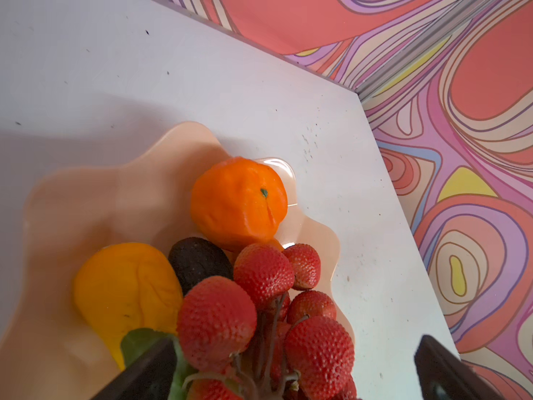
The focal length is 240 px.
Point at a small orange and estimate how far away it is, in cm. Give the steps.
Pixel: (237, 196)
Edges: (192, 219), (284, 188)
Size in pixels = sqrt((284 - 192)^2 + (219 - 188)^2) = 97 px
True size ≈ 7.5 cm
Distance from the camera = focal length * true size / size in pixels = 240 * 7.5 / 97 = 18.6 cm
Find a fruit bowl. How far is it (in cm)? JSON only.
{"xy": [89, 208], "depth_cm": 14.4}
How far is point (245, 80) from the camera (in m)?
0.360
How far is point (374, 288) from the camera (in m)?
0.416
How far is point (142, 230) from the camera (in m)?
0.183
